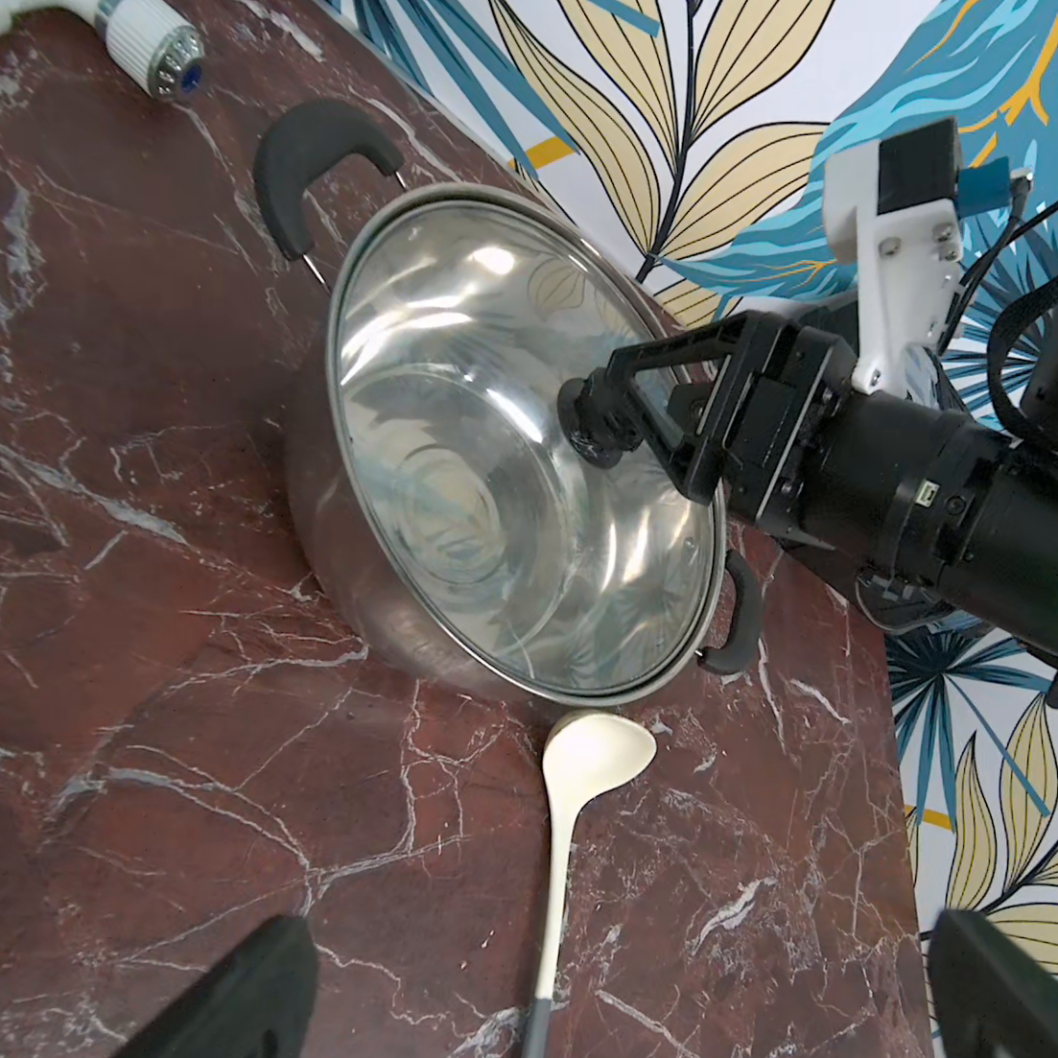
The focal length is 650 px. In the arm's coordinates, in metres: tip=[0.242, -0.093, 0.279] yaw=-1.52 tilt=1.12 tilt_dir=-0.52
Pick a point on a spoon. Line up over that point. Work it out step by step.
Spoon: at (557, 828)
Going straight down, the gripper lands at: (134, 889)
Offset right in the picture ≈ 0.216 m
Offset up in the picture ≈ 0.026 m
Picture right, in the arm's axes = (cos(yaw), sin(yaw)) = (cos(-1.52), sin(-1.52)) = (0.051, -0.999)
Picture up, in the arm's axes = (-sin(yaw), cos(yaw)) = (0.999, 0.051)
Move = offset right · picture right + offset up · picture up = 0.216 · (0.051, -0.999) + 0.026 · (0.999, 0.051) = (0.037, -0.214) m
Goal = tip + move = (0.242, -0.093) + (0.037, -0.214) = (0.279, -0.307) m
Length of the move = √(0.037² + (-0.214)²) = 0.217 m
Lined up to begin with (within 0.02 m)? 0.217 ≥ 0.02, so no
